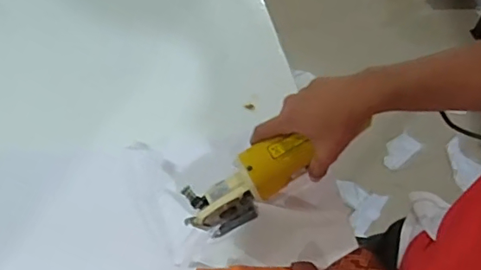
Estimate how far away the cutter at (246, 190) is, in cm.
61.3
